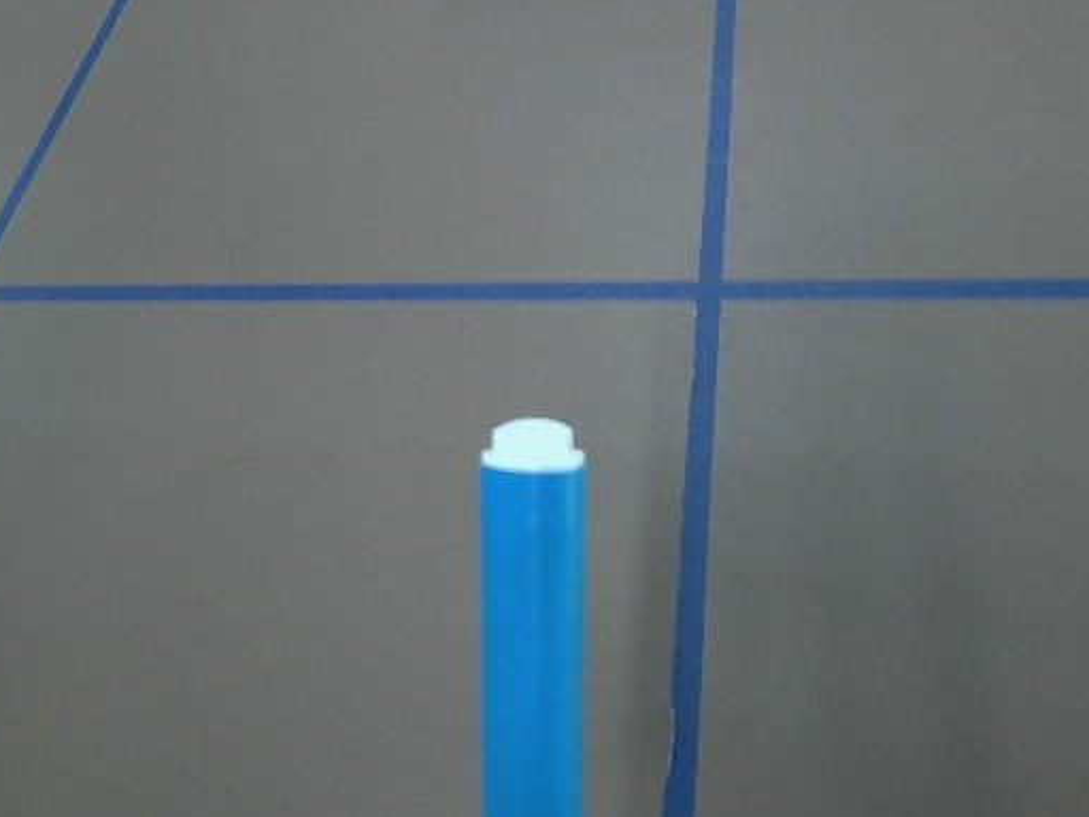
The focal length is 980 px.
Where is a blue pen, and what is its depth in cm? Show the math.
Location: (534, 479)
Opposite edges: (483, 648), (581, 648)
Size in the image = 581 - 483 = 98 px
Real size ≈ 1.4 cm
Distance from the camera = focal length * real size / size in the image = 980 * 1.4 / 98 = 14.0 cm
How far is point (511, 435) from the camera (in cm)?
14.4
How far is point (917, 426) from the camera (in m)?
0.375
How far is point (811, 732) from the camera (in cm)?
32.7
